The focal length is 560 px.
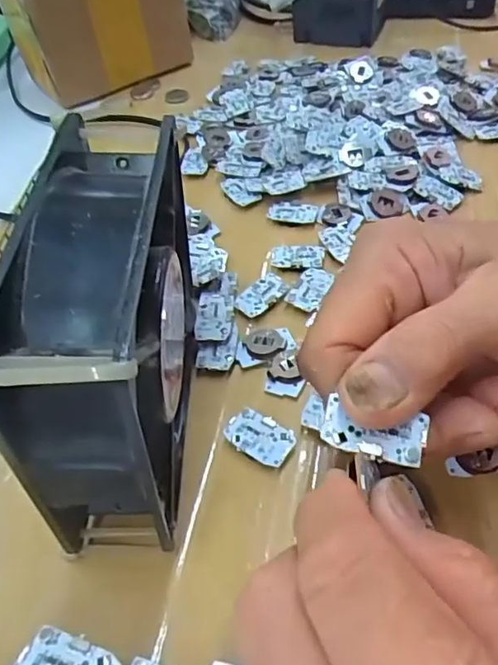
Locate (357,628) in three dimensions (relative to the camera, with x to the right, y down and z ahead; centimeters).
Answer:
(2.0, 5.3, 10.3)

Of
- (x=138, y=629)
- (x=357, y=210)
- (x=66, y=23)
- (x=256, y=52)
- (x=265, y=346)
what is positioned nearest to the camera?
(x=138, y=629)

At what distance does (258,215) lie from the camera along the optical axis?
341mm

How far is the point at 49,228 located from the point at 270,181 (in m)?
0.205

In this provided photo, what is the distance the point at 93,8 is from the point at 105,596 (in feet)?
1.303

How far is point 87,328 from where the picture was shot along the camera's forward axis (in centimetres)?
15.3

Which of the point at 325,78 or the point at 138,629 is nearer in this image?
the point at 138,629

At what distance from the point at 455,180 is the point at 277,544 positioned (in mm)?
242

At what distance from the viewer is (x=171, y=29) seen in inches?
17.86

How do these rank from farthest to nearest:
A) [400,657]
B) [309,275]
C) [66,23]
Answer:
[66,23], [309,275], [400,657]

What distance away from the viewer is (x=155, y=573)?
219 mm

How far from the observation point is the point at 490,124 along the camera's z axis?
376 millimetres

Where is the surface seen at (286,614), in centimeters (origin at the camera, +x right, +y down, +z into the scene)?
(0.8, 5.6, 11.5)

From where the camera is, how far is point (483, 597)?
0.402 feet

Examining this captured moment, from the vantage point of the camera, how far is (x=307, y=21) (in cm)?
48.6

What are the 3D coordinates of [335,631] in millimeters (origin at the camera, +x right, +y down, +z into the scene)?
(16, 54, 105)

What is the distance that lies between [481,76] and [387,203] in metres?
0.187

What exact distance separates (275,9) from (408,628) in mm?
540

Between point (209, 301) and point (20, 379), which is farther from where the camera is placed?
point (209, 301)

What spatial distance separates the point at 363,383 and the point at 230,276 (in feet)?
0.508

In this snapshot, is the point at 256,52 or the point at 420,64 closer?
the point at 420,64

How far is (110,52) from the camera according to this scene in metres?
0.442

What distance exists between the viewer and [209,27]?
51.8cm
